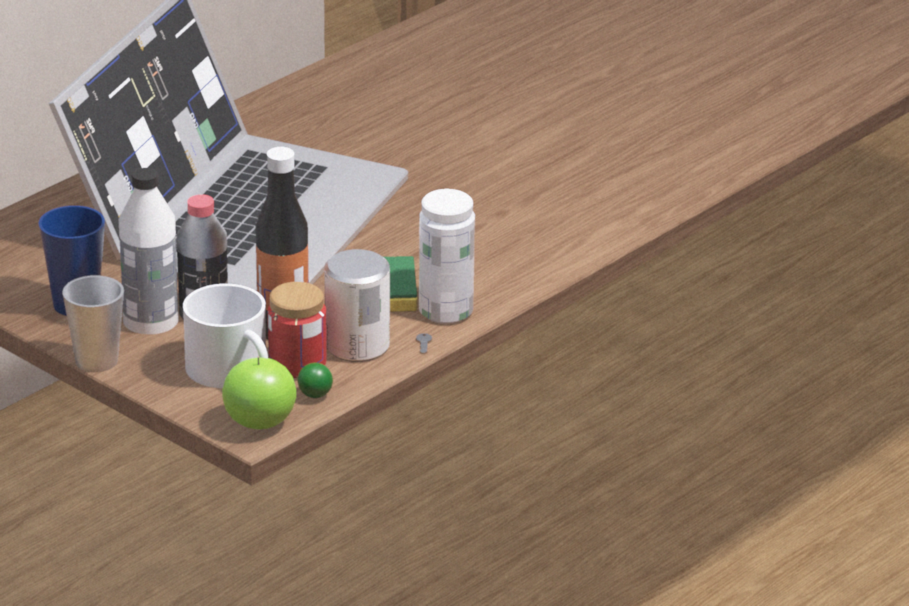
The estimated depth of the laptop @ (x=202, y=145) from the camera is 4.30 metres.
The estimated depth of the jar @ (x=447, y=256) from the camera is 3.97 metres.
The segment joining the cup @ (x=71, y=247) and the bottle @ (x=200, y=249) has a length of 0.15 metres.
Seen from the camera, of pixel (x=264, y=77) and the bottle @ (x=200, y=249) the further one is pixel (x=264, y=77).
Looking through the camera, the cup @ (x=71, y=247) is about 3.97 metres away.
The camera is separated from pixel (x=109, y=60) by 4.16 metres.
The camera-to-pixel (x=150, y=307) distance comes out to 3.98 metres.
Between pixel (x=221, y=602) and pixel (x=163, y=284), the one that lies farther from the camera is pixel (x=221, y=602).
